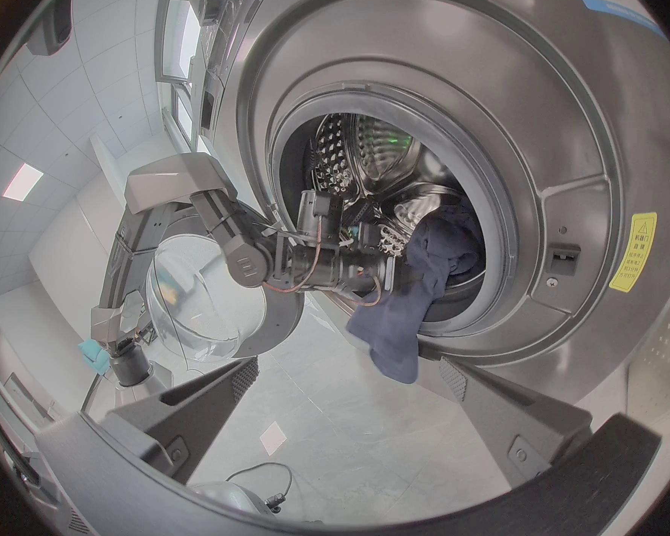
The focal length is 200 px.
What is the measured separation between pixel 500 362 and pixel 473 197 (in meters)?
0.20

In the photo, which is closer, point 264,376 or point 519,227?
point 519,227

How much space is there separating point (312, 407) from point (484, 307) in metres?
0.62

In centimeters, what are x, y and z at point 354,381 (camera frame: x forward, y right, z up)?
(57.5, 6.0, -36.5)

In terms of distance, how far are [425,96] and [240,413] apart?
39.17 inches

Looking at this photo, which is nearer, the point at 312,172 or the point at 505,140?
the point at 505,140

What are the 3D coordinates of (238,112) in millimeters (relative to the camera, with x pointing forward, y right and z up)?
(196, -127, 199)

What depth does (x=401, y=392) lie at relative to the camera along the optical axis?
1.569 ft

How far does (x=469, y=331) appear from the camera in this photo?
0.19 m

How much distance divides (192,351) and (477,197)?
0.55 metres

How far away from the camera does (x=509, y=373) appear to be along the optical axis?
16.9 cm

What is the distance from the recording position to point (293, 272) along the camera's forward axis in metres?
0.21

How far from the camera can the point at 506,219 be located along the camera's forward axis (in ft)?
0.31

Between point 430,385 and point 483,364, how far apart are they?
26.0cm

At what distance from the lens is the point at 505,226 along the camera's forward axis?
3.82 inches

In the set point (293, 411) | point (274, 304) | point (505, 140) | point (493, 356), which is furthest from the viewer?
point (293, 411)

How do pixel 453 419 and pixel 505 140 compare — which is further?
pixel 453 419

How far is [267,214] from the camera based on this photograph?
369mm

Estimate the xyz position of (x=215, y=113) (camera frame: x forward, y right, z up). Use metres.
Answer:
(0.227, -0.191, 0.239)

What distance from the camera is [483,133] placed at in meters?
0.07

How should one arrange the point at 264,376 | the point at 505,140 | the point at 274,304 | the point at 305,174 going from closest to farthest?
the point at 505,140, the point at 305,174, the point at 274,304, the point at 264,376

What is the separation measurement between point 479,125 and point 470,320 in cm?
18.0

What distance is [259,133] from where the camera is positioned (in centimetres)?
21.0
